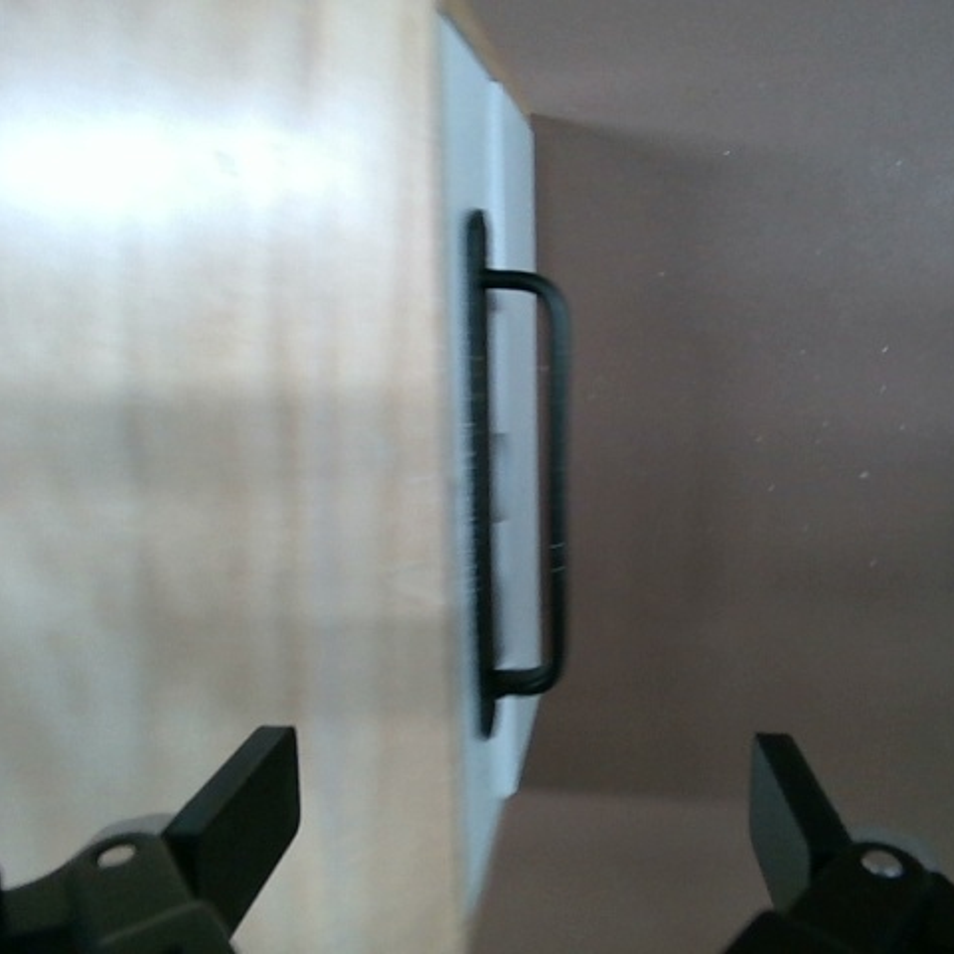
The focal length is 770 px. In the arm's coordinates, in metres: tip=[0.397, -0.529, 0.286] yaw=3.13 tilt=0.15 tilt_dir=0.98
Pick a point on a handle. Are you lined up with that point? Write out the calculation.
Handle: pixel (499, 684)
Where the gripper would land: (597, 484)
Gap right in the picture ≈ -0.031 m
Gap up in the picture ≈ -0.042 m
Picture right, in the arm's axes = (cos(yaw), sin(yaw)) = (cos(3.13), sin(3.13)) = (-1.000, 0.012)
Picture up, in the arm's axes = (-sin(yaw), cos(yaw)) = (-0.012, -1.000)
Move = gap right · picture right + gap up · picture up = -0.031 · (-1.000, 0.012) + (-0.042) · (-0.012, -1.000) = (0.032, 0.042) m
Goal = tip + move = (0.397, -0.529) + (0.032, 0.042) = (0.429, -0.487) m
Distance to move = √(0.032² + 0.042²) = 0.053 m
Lined up (within 0.02 m)? 0.053 ≥ 0.02, so no
